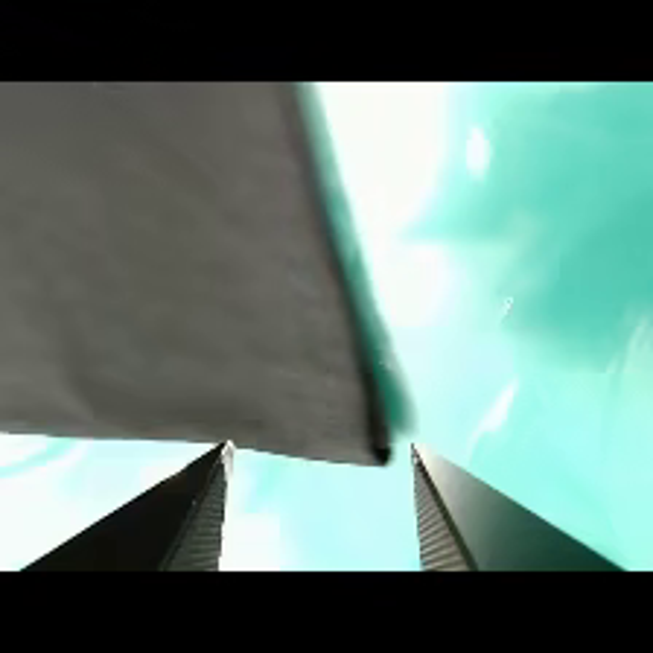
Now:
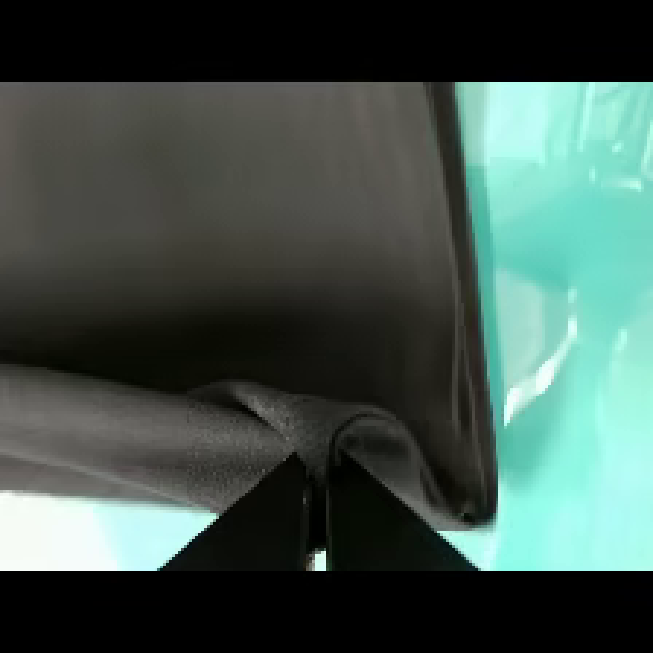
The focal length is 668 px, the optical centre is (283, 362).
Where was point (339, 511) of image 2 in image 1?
on the gripper
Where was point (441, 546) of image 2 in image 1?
on the gripper
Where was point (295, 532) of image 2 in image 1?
on the gripper
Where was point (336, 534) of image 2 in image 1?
on the gripper
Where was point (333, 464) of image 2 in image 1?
on the gripper
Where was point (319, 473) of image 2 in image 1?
on the gripper
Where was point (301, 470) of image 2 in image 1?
on the gripper
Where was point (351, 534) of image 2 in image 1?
on the gripper
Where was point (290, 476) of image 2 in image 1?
on the gripper
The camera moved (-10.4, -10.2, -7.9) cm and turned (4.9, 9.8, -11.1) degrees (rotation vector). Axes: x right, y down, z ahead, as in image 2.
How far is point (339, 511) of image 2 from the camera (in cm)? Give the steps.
Same point in image 1: it moves with the camera, so can't triangulate
Estimated depth ≈ 12.6 cm
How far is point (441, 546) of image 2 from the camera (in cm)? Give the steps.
Same point in image 1: it moves with the camera, so can't triangulate
Estimated depth ≈ 10.9 cm
